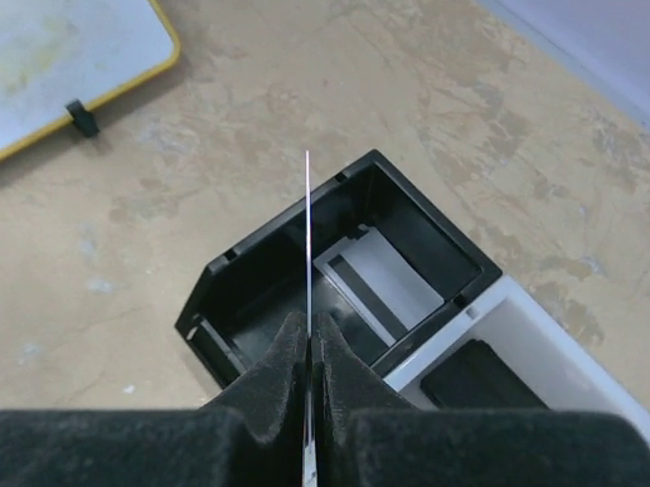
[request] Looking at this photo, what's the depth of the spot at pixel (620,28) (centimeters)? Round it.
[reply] 45
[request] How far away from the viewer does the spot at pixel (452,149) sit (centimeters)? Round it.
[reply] 44
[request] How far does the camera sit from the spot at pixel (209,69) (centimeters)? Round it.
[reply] 48
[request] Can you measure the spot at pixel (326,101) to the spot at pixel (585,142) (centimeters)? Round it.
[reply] 23
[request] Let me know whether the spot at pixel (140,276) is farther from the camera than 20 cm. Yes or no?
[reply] yes
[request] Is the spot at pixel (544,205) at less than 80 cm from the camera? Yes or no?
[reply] yes
